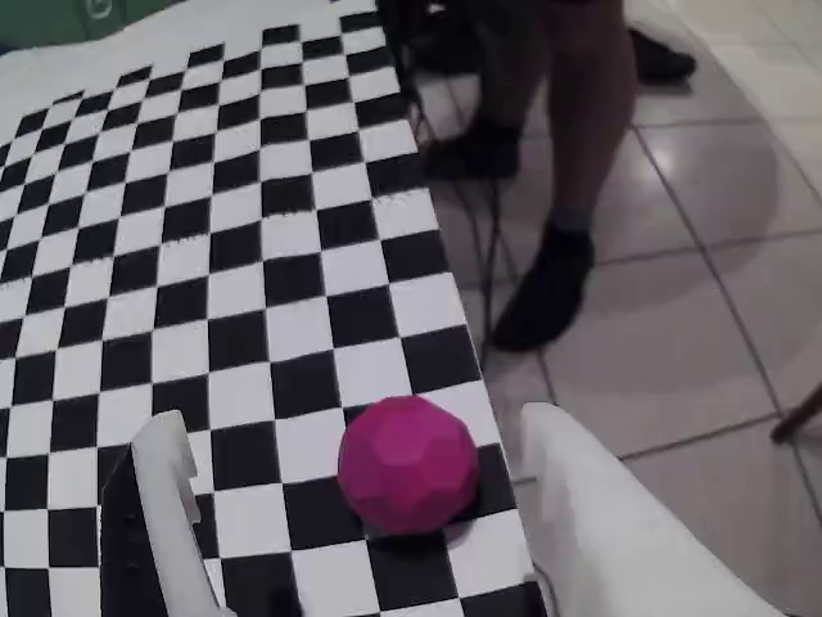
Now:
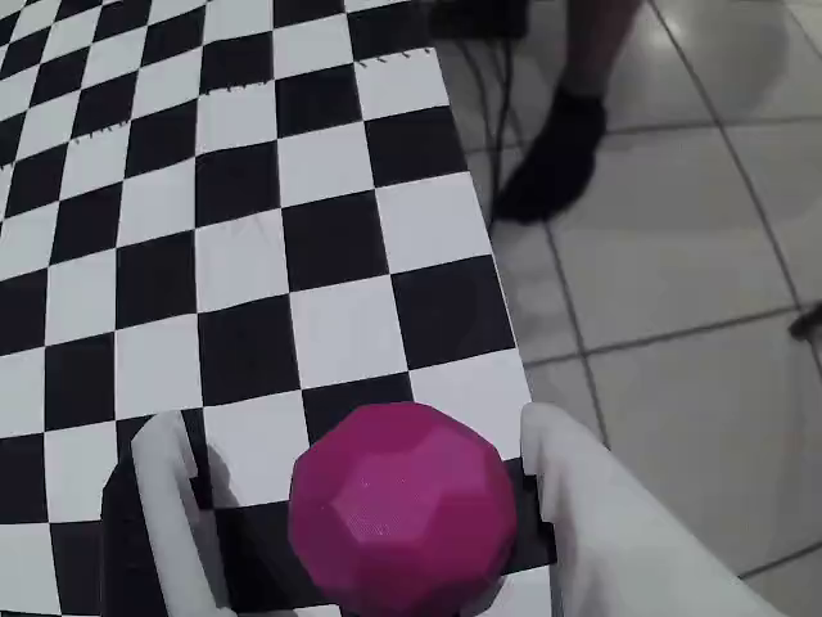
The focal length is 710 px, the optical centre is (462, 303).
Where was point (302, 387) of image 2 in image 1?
[343, 406]
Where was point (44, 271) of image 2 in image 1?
[149, 333]
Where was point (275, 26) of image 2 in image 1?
[314, 170]
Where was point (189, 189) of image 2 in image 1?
[260, 282]
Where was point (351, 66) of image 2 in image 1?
[370, 201]
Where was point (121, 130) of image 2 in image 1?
[202, 239]
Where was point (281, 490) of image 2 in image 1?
[329, 469]
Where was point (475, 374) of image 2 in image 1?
[456, 397]
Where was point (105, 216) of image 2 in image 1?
[196, 298]
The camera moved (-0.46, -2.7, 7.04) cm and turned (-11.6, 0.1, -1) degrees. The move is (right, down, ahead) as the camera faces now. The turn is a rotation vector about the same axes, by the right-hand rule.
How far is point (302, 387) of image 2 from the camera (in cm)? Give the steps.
In image 1: (343, 406)
Lens distortion: small
With the camera's turn undone = (343, 406) rotated by (11.6, -0.1, 1) degrees = (342, 259)
Parallax in y = 259 − 387 = -128 px
Pixels from centre = 259 − 303 = -44 px
Depth = (focal length × move down − pixels from centre × move ahead) ÷ parallax = (710 × (-2.7) − (-44) × 7.04) ÷ (-128) = (-1917 − (-309.76)) ÷ (-128) = -1607.24 ÷ (-128) = 12.6 cm
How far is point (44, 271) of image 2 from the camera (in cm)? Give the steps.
In image 1: (149, 333)
Lens distortion: too large to triangulate
Depth by eye ≈ 13.8 cm
